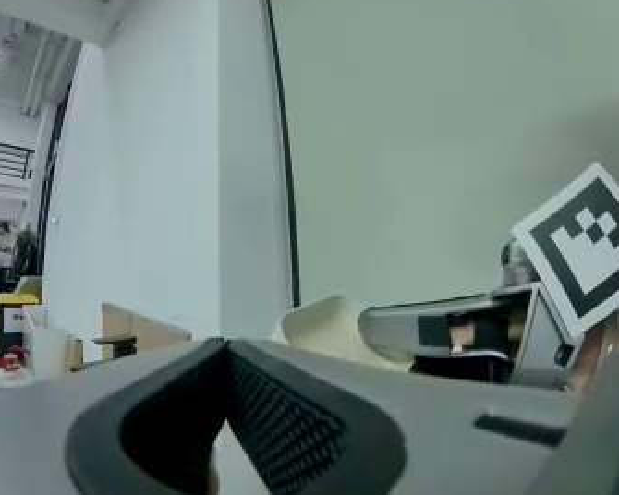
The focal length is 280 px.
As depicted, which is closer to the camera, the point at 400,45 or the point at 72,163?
the point at 400,45

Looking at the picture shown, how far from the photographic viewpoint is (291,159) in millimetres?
723

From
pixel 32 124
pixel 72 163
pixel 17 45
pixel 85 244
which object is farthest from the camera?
pixel 32 124

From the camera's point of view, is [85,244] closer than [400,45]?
No

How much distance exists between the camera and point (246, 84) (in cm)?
64.6

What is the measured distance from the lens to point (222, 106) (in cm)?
56.4

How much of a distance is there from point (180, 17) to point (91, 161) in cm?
92.4

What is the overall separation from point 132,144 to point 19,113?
271.43 inches

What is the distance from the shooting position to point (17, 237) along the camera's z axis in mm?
3029

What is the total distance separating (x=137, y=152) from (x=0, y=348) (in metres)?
2.311

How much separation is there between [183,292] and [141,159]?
54.6 centimetres

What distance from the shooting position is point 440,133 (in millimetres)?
542

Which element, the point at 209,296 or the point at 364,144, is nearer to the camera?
the point at 209,296

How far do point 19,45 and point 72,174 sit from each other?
511.3 centimetres

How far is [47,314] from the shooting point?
158.5 centimetres

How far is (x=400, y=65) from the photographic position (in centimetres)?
57.8

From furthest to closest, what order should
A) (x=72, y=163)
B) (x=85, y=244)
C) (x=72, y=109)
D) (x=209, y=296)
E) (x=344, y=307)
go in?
(x=72, y=109) > (x=72, y=163) > (x=85, y=244) > (x=209, y=296) > (x=344, y=307)

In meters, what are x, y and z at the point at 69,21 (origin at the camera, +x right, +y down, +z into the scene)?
(-1.414, -1.422, 0.941)

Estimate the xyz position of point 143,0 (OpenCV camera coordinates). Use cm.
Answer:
(-87.3, -143.9, 102.4)

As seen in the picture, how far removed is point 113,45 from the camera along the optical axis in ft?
3.967

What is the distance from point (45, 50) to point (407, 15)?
623.9cm

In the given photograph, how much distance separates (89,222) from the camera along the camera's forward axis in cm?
107.9

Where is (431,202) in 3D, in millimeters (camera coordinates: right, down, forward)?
(242, -83, 553)
